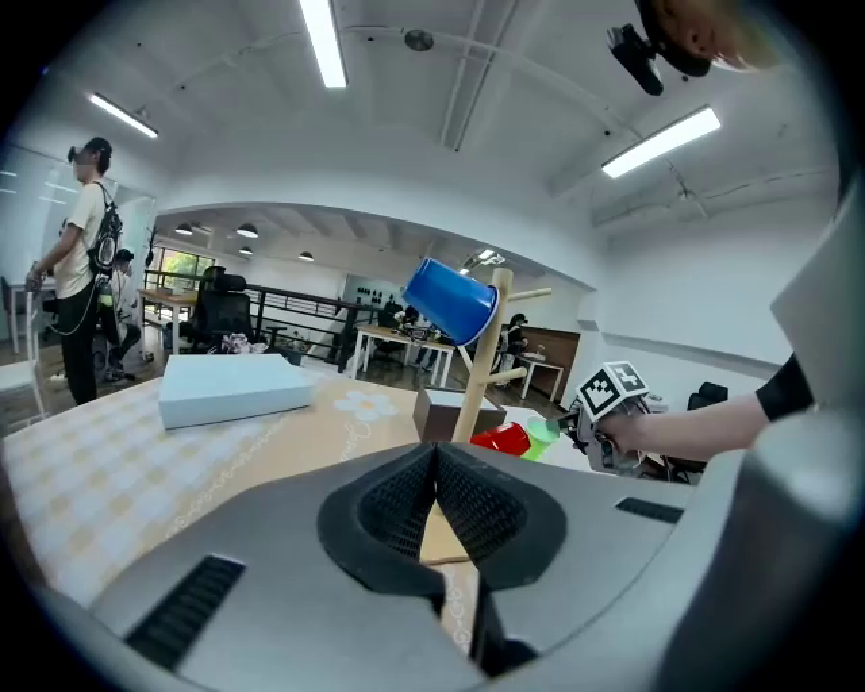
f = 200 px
the blue cup width, estimated: 4.9 cm
est. length of the blue cup: 7.7 cm
Euclidean the blue cup @ [454, 302]–the wooden mug tree @ [479, 371]: 8.4 cm
